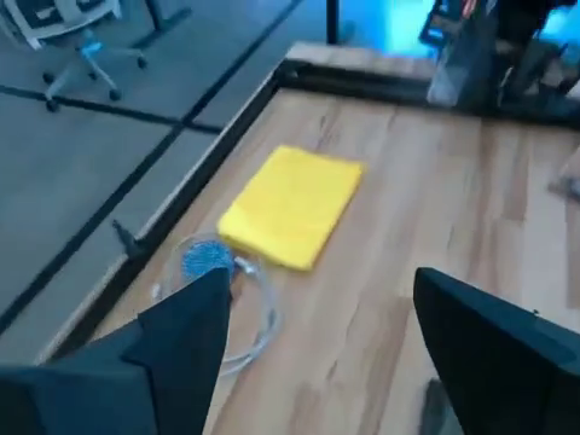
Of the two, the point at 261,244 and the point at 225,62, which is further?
the point at 225,62

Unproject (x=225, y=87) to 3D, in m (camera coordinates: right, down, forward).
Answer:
(-0.424, -0.849, 2.560)

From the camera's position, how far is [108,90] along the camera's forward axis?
8.615ft

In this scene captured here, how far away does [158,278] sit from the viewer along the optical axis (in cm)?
51.9

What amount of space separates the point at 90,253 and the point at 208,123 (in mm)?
993

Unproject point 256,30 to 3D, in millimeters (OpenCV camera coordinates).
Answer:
(-260, -1454, 3045)

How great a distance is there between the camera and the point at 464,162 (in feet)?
1.950

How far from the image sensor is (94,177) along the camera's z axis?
6.908 ft

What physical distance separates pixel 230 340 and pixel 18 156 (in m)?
2.472

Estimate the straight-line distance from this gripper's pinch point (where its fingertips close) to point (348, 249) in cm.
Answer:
41.2

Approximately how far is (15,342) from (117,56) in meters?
2.275

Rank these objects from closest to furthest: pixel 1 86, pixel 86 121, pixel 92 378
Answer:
pixel 92 378
pixel 86 121
pixel 1 86

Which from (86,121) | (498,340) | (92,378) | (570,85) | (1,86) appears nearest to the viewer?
(92,378)

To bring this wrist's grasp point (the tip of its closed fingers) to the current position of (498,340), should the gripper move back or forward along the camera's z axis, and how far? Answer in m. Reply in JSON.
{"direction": "back", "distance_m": 0.039}

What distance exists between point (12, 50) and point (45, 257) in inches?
102.64

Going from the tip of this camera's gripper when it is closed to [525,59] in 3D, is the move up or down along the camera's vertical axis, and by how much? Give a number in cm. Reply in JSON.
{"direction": "up", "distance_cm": 20.0}

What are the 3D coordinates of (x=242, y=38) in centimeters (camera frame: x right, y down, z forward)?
(-36.6, -137.2, 299.1)

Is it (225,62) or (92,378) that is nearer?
(92,378)

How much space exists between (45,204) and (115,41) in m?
1.742

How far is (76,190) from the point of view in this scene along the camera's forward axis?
205.5 centimetres

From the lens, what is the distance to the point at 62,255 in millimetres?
1773

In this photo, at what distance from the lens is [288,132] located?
69.5 cm

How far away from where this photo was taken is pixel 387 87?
0.717 m

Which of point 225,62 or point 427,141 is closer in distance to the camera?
point 427,141

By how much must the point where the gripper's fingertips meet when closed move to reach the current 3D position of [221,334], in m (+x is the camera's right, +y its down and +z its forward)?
(-0.027, 0.009, -0.013)

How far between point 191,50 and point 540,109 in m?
2.804

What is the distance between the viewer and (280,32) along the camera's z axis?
3.008m
